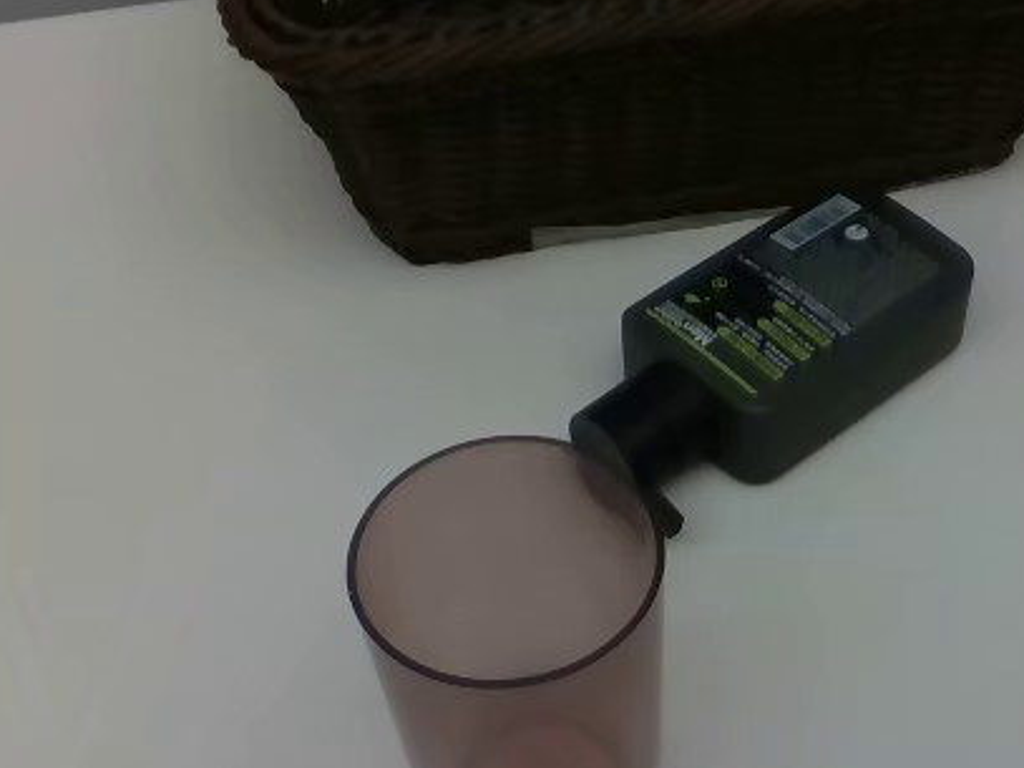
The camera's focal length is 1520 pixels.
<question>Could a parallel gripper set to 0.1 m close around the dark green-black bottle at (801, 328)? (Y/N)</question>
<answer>Y</answer>
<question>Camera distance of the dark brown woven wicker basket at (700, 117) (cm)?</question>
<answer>50.2 cm</answer>
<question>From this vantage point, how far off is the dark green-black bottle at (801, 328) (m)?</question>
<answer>0.459 m</answer>
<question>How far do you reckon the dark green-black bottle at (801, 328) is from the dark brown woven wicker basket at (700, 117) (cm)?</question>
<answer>9.2 cm</answer>
